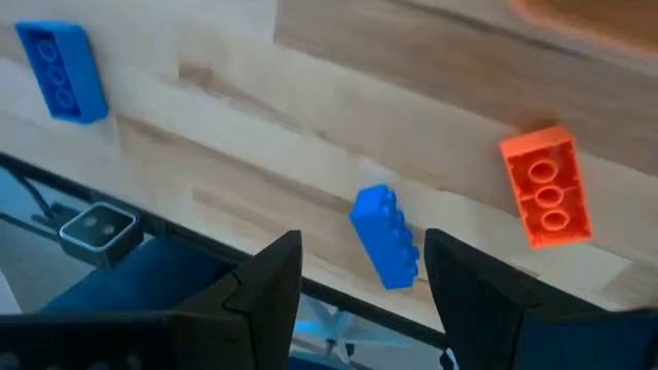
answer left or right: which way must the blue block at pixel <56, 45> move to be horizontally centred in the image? right
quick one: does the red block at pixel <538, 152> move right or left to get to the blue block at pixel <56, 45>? left
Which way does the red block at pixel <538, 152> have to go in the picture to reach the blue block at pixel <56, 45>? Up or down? up
